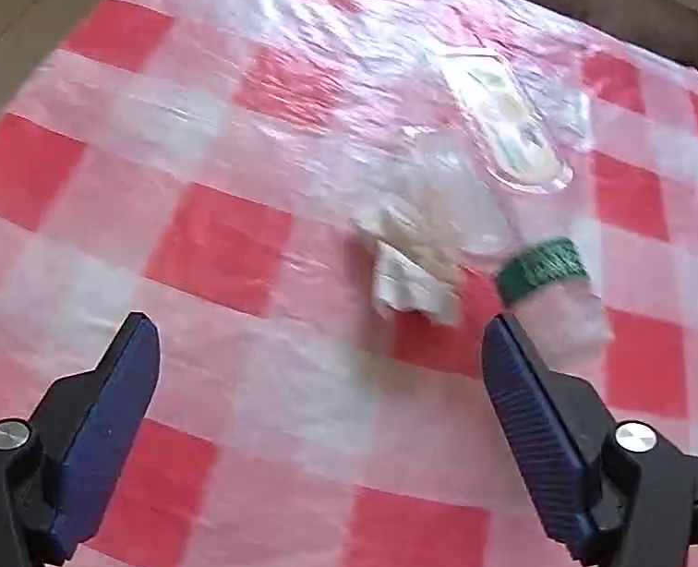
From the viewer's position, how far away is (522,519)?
0.701 ft

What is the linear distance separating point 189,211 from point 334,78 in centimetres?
12.3

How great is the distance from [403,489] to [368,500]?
0.046ft

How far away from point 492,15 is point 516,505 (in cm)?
33.4

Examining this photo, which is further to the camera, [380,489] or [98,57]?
[98,57]

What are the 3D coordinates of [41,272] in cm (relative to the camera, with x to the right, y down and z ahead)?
(-13.0, 0.0, 21.7)

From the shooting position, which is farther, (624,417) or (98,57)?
(98,57)

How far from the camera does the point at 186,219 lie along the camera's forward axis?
248mm

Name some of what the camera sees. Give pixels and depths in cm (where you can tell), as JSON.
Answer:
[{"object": "crumpled white paper wad", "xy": [409, 271], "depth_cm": 23.5}, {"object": "green label", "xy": [546, 268], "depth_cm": 22.0}, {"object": "clear plastic bag", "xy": [460, 184]}, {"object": "flat clear wrapper", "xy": [505, 121]}]

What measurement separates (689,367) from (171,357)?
0.842ft

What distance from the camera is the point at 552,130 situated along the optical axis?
1.085 feet

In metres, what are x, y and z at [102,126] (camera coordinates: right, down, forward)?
(-0.125, -0.076, 0.260)

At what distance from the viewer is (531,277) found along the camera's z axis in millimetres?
219

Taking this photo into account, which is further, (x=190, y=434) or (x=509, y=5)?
(x=509, y=5)

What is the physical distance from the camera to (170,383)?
212mm

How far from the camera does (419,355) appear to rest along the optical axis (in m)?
0.24

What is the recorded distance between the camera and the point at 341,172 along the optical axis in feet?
0.92

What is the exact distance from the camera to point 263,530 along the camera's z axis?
193 millimetres
